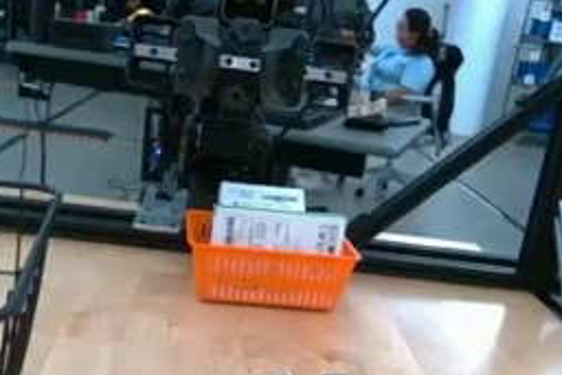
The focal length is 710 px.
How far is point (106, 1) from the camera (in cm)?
130.6
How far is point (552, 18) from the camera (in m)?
3.992
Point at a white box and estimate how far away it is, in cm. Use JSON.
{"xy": [242, 226], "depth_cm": 62.0}
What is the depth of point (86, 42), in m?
1.350
